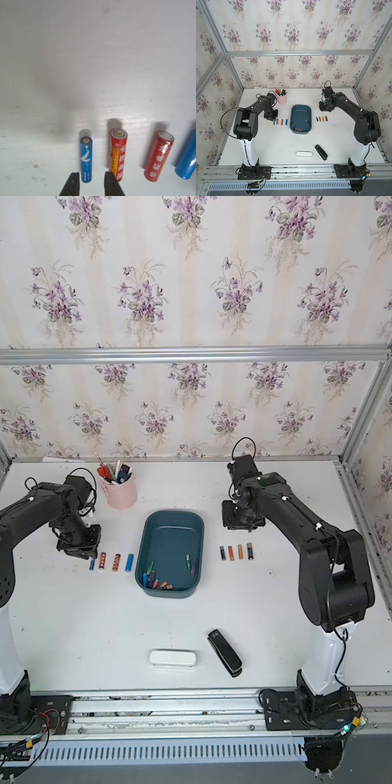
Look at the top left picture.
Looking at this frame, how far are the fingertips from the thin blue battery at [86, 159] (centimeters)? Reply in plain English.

That's about 1.5 cm.

